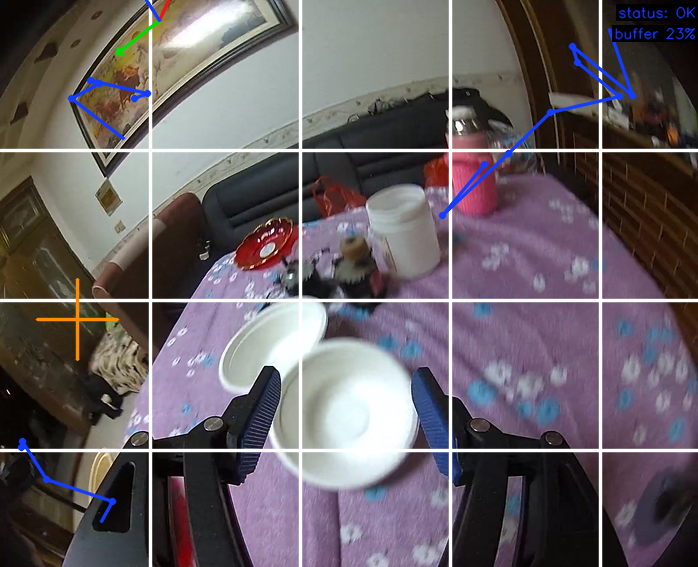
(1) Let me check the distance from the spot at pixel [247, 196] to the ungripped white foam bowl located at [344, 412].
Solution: approx 145.7 centimetres
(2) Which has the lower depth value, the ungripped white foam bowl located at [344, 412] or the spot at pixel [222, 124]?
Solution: The ungripped white foam bowl located at [344, 412], I think.
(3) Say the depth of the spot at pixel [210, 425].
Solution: Around 7.3 centimetres.
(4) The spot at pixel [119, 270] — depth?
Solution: About 100.5 centimetres from the camera.
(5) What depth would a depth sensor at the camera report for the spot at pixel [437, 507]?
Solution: It's 16.5 centimetres away.
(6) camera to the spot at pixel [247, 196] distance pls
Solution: I'd estimate 138.8 centimetres.
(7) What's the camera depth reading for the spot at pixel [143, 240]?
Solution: The spot at pixel [143, 240] sits about 117.3 centimetres away.
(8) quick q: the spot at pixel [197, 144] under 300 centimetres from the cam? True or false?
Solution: true
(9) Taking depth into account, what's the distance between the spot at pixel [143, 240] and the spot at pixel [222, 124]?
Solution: Around 86.1 centimetres.
